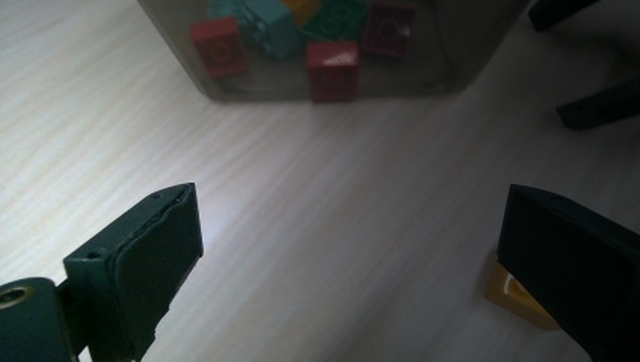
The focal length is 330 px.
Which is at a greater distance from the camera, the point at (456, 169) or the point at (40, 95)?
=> point at (40, 95)
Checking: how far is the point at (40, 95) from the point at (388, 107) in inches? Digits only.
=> 10.2
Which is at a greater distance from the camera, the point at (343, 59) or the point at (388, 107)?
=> point at (388, 107)
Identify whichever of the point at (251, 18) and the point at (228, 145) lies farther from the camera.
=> point at (228, 145)
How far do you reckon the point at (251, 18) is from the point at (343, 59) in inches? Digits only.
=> 2.2
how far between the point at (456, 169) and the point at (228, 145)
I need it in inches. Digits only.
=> 5.7
